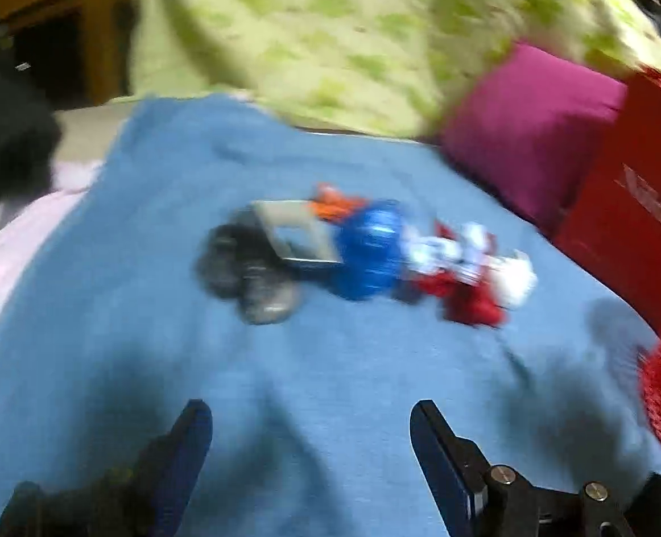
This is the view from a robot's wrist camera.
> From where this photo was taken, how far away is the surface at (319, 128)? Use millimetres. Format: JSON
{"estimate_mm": 775}
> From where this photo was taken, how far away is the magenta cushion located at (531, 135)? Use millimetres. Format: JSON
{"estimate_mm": 491}
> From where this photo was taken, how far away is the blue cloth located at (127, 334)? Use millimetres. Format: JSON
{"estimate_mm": 254}
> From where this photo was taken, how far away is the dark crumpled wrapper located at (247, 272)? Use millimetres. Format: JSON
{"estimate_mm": 298}
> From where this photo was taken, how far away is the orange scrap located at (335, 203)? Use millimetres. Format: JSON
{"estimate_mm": 414}
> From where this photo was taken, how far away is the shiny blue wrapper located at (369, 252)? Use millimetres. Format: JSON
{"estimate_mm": 278}
